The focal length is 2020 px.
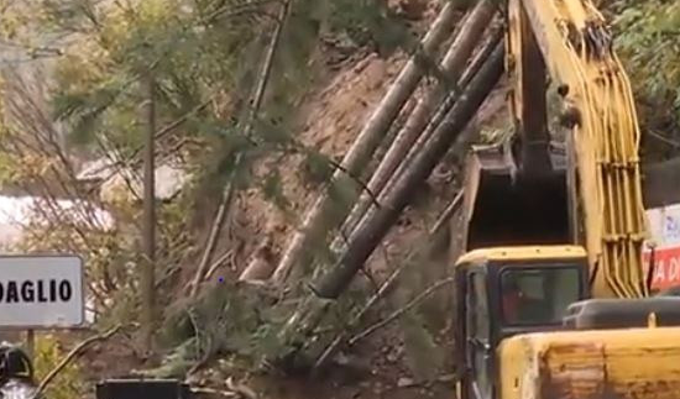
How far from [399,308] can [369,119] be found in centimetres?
688

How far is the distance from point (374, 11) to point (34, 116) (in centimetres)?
2142

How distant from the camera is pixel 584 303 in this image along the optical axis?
1580 cm

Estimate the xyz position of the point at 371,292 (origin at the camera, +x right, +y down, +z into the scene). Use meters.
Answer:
(0.40, 1.17, 25.55)

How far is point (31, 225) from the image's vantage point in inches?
1860

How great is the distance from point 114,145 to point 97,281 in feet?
35.6

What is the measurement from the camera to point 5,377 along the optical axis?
879cm

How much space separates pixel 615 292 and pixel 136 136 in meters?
12.9

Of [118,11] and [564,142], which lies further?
[118,11]

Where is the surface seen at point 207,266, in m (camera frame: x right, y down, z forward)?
(-1.89, 0.95, 28.74)

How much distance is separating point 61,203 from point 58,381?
18.3m

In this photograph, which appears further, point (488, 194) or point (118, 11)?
point (118, 11)

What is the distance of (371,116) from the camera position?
30.3 m

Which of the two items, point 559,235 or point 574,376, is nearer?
point 574,376

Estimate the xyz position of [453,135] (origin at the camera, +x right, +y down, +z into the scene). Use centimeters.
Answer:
(144, -82, 2565)

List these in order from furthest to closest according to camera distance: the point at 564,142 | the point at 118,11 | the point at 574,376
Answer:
the point at 118,11 > the point at 564,142 > the point at 574,376

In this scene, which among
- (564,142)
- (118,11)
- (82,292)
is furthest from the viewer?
(118,11)

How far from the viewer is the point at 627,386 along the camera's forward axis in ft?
50.0

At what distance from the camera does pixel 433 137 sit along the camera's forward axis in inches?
1012

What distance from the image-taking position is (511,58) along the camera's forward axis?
1952 centimetres

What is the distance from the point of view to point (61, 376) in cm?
2837

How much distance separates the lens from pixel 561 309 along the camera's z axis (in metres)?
16.9

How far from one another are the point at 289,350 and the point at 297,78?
3365mm
